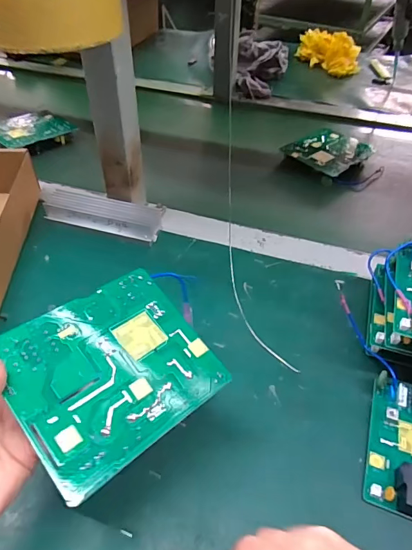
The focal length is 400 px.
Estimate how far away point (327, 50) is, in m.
0.959
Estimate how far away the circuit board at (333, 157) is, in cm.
67.8
